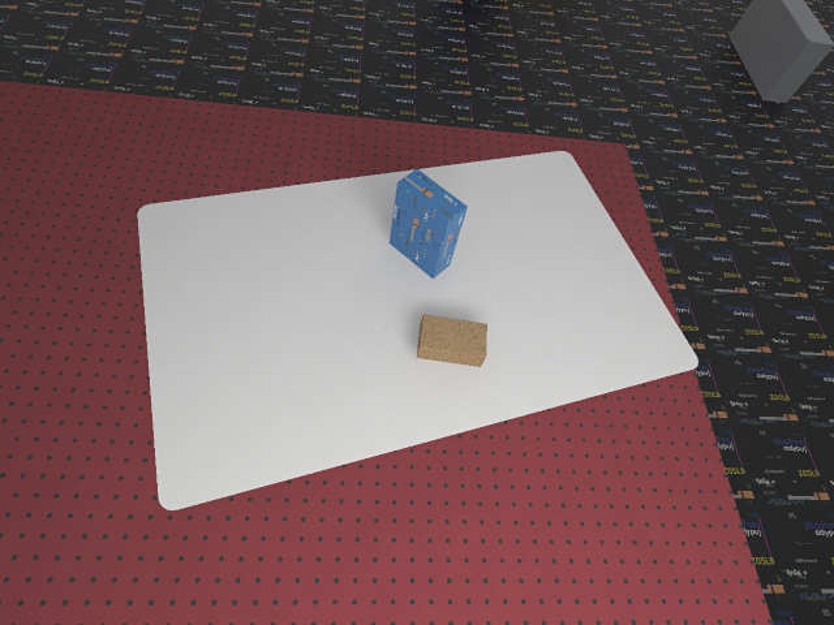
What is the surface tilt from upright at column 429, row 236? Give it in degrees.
0

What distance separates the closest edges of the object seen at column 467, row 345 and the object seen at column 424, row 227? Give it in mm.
71

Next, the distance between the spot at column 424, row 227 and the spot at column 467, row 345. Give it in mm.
147

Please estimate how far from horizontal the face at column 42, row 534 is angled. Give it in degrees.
0

